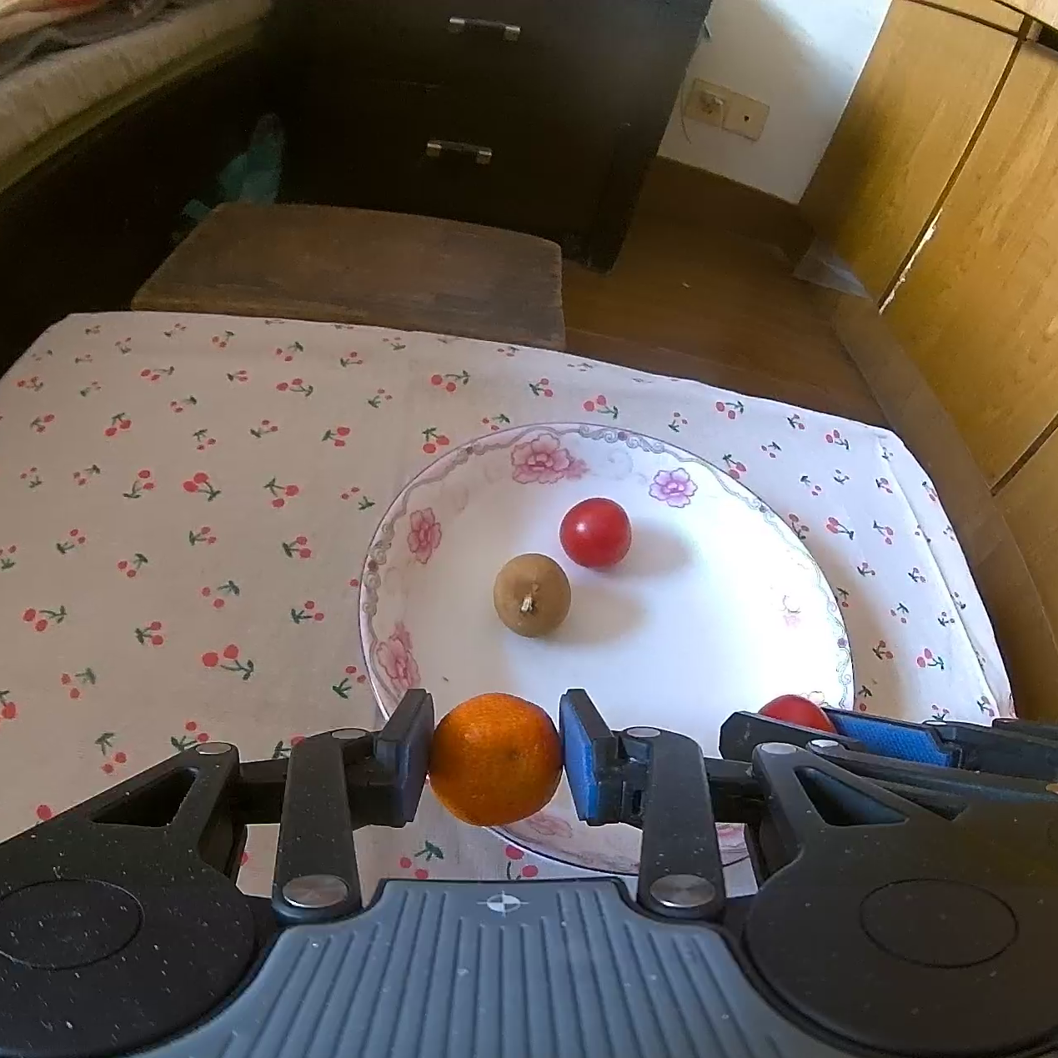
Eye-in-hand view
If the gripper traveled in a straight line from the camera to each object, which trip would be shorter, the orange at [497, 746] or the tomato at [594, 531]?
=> the orange
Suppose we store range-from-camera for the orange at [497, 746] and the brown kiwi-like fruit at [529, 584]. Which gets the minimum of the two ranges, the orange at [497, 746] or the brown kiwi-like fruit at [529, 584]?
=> the orange
